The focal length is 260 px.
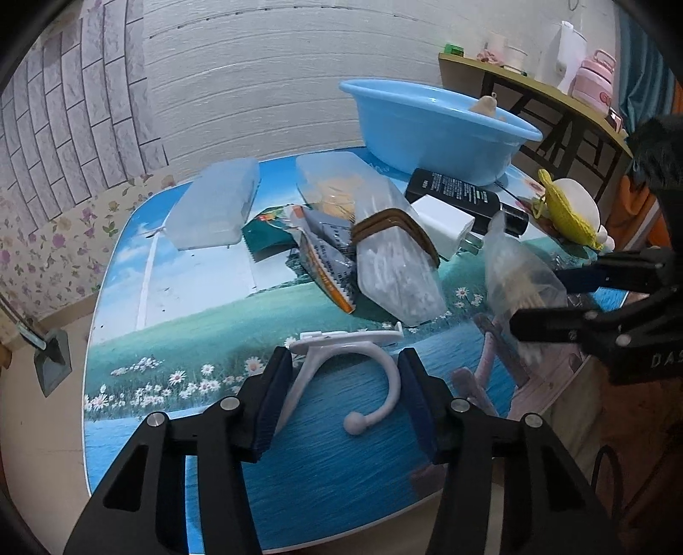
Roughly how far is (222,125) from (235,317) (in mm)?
673

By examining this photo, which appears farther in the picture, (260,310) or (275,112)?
(275,112)

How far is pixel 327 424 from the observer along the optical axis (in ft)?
0.36

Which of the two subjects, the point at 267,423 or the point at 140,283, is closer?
the point at 267,423

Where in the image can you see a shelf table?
[534,90]

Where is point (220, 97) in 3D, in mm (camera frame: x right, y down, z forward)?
(-323, -493, 500)

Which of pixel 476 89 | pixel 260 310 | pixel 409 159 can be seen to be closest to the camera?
pixel 260 310

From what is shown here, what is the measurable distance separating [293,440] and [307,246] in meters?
0.10

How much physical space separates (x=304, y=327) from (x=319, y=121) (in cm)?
73.9

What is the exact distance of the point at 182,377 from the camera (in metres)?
0.12

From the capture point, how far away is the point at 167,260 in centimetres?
17.8

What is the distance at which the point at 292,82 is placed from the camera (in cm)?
54.9

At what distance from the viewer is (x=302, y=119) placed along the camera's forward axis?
0.65 meters

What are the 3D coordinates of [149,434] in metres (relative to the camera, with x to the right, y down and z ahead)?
(-0.059, 0.046, 0.054)

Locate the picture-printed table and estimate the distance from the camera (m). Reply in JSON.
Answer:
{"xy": [179, 333], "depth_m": 0.137}

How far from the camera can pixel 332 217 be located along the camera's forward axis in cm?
15.9

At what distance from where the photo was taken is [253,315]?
0.485ft

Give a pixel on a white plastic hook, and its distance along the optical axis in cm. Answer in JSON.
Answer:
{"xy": [392, 377], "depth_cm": 11.9}

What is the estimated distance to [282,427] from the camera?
0.352 ft

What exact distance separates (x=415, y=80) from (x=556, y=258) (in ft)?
2.62
